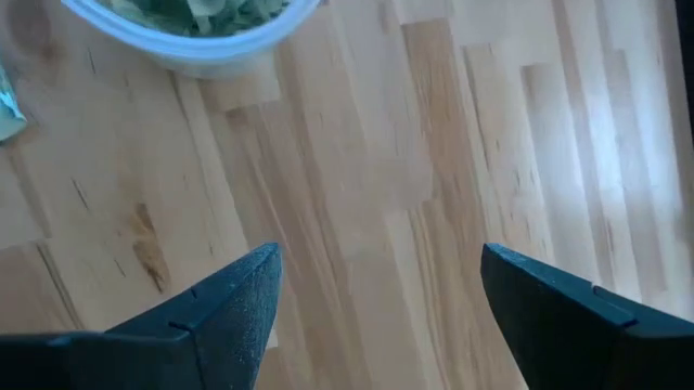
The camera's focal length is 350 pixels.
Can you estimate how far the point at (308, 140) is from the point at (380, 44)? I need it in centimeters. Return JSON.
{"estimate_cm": 7.9}
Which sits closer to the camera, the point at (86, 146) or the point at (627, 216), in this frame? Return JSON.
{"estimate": "point at (86, 146)"}
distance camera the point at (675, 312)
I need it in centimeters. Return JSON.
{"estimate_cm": 33.5}
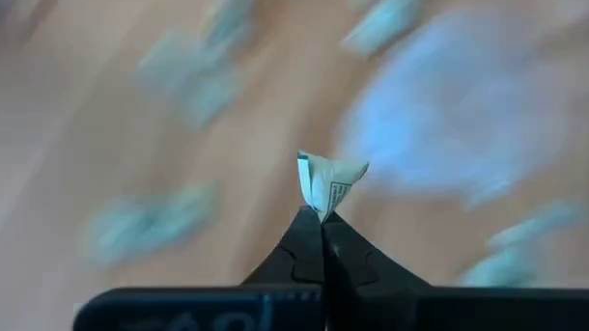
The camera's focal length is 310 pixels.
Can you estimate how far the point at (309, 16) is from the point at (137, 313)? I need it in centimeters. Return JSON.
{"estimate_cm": 29.2}
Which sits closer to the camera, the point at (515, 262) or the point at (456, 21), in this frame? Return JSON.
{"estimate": "point at (515, 262)"}
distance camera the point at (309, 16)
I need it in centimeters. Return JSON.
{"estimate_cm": 28.3}
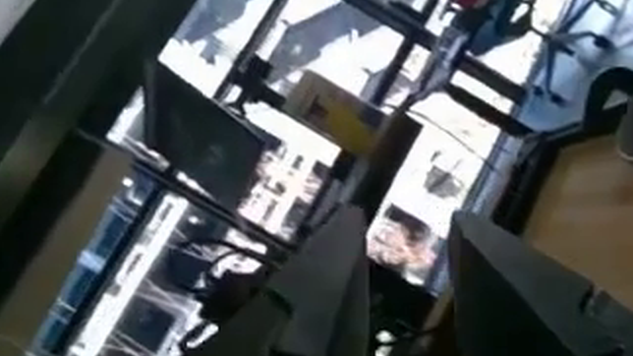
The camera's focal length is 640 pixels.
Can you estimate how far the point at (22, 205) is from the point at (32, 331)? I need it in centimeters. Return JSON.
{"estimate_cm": 50.4}
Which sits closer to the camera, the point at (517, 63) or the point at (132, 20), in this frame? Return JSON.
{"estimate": "point at (132, 20)"}
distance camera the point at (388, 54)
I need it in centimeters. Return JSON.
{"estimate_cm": 318.0}
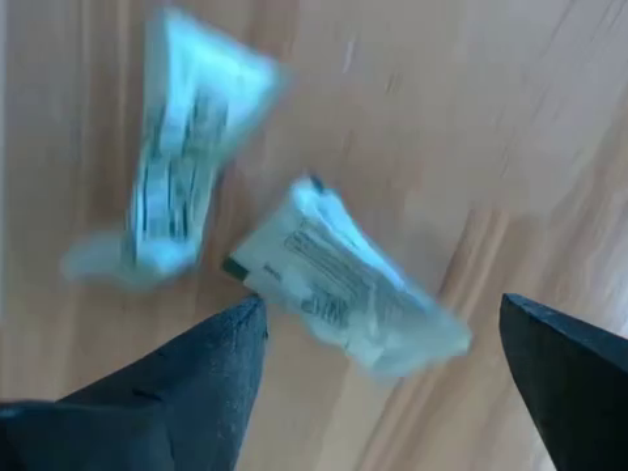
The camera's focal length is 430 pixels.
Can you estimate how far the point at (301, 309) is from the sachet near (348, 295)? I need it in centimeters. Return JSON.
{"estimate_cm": 1.3}
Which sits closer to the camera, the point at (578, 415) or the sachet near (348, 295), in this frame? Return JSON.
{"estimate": "point at (578, 415)"}
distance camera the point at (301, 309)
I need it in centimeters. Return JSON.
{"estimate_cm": 10.8}
